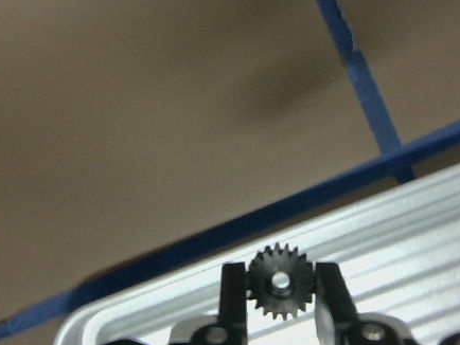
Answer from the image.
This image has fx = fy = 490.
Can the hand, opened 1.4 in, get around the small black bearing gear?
Yes.
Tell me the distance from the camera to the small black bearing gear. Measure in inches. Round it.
6
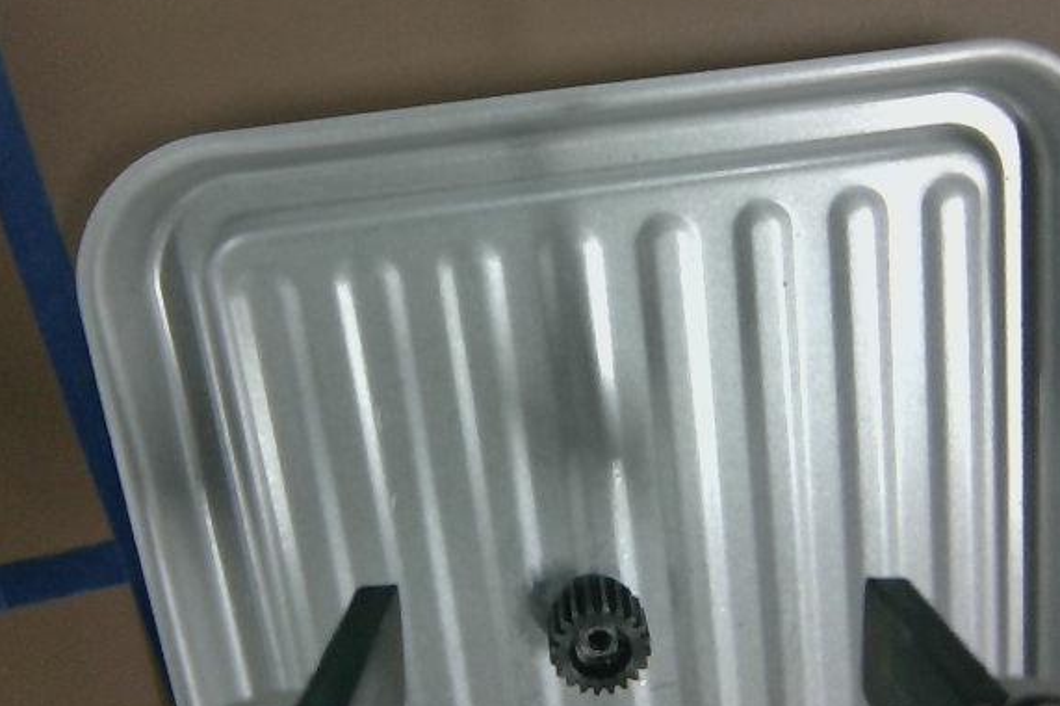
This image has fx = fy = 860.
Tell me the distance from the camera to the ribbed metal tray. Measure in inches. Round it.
7
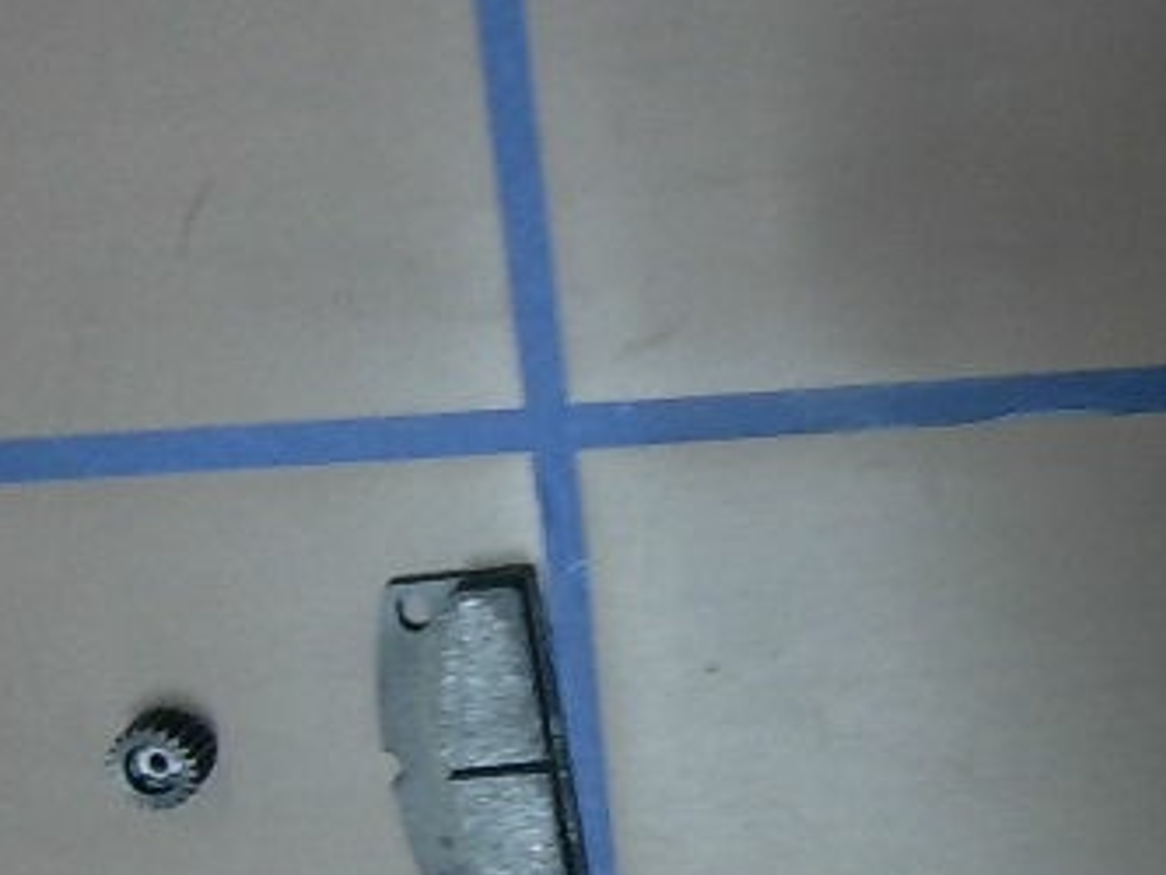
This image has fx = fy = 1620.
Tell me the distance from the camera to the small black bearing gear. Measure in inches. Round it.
16
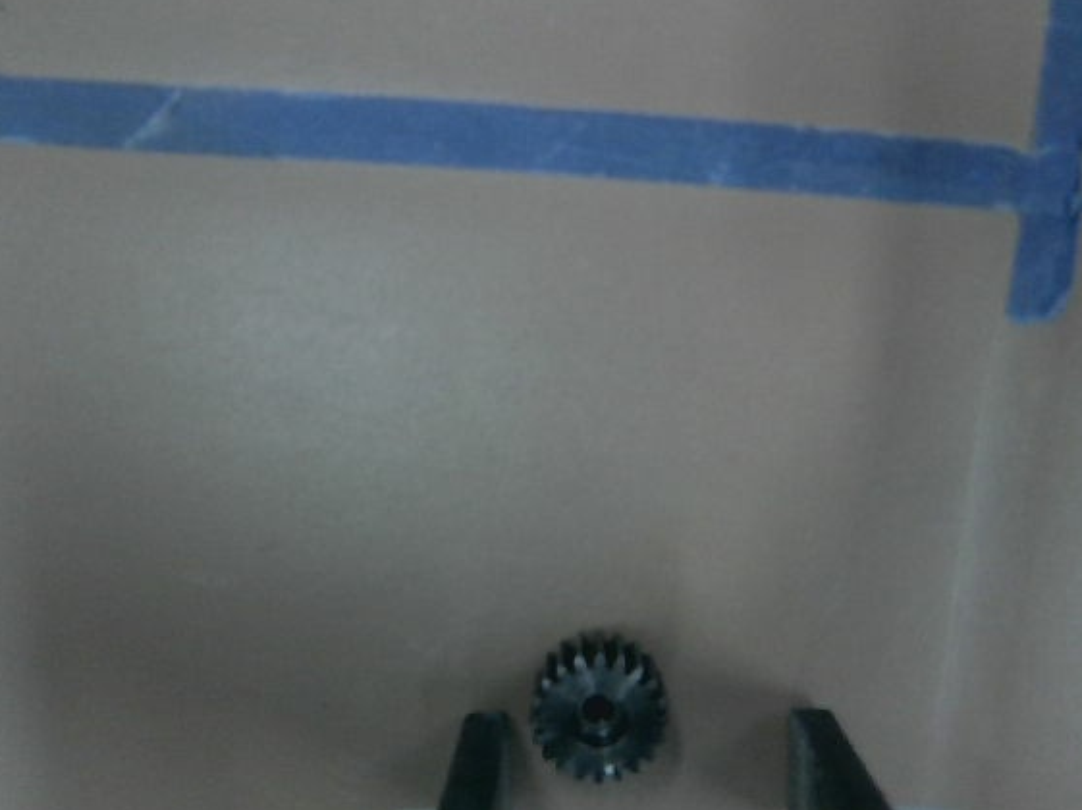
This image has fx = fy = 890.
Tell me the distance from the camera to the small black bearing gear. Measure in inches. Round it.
6
